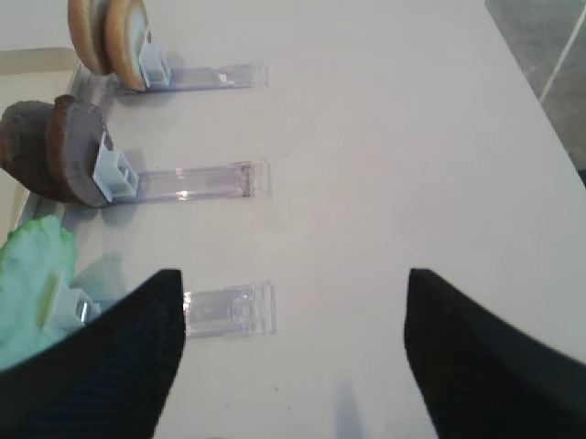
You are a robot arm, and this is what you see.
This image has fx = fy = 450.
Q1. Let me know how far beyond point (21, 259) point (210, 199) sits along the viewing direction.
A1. roughly 12.7 cm

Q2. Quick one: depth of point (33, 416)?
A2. roughly 5.6 cm

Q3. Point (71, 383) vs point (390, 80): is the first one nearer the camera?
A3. yes

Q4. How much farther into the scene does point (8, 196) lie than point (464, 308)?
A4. roughly 30.6 cm

